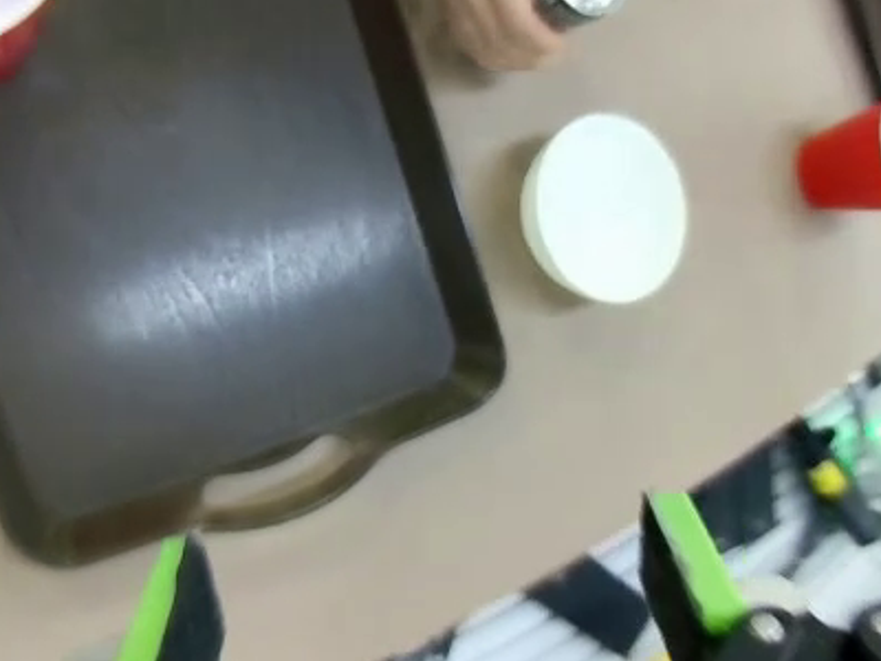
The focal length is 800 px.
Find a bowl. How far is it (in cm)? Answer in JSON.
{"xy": [602, 190], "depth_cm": 46.1}
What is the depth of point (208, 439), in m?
0.413
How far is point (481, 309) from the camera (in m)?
0.449
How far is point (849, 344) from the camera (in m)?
0.581
